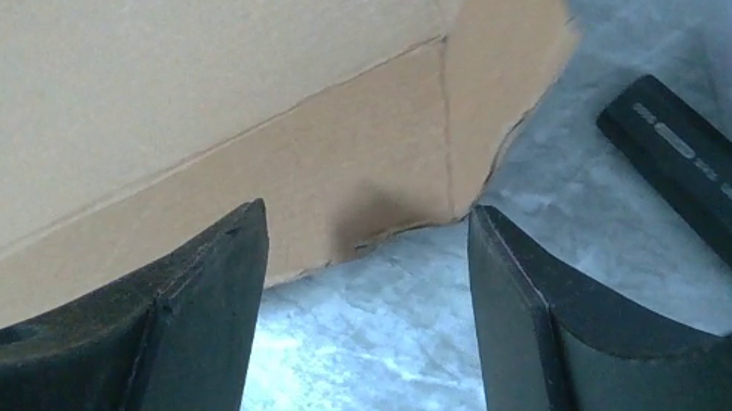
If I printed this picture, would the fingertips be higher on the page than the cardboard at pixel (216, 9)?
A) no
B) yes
A)
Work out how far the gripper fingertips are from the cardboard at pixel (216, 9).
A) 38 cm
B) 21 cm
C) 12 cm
C)
